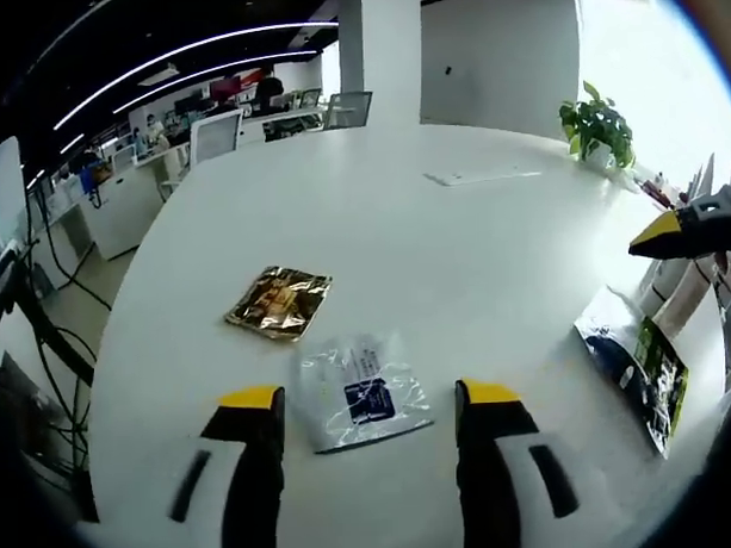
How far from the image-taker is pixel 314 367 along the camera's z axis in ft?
0.435

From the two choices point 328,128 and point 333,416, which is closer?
point 333,416

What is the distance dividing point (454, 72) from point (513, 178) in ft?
10.024

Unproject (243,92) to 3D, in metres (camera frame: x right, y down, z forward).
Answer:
(-2.161, -3.203, 3.195)

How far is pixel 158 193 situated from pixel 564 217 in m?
2.483

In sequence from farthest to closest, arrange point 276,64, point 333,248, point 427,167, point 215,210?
point 276,64
point 427,167
point 215,210
point 333,248

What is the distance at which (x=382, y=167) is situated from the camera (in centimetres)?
39.1

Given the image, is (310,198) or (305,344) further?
(310,198)

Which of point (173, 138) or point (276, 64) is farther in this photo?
point (276, 64)

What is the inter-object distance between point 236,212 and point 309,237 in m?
0.133

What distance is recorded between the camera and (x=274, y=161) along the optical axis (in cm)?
46.9

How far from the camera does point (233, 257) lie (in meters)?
0.213

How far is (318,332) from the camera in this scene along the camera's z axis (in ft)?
0.495

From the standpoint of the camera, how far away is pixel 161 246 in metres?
0.242

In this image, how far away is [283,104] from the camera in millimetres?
2517

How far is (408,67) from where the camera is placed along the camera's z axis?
1982 millimetres

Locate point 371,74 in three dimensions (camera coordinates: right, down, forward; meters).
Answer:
(0.058, -1.992, 1.932)

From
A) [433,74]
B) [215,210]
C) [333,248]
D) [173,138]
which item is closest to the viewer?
[333,248]

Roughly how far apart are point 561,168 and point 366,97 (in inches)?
64.47

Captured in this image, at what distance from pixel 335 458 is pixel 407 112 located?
9.638 ft

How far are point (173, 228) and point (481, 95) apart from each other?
3119mm

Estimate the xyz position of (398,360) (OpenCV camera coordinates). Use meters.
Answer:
(0.019, 0.049, 0.135)

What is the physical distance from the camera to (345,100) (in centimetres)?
170.2
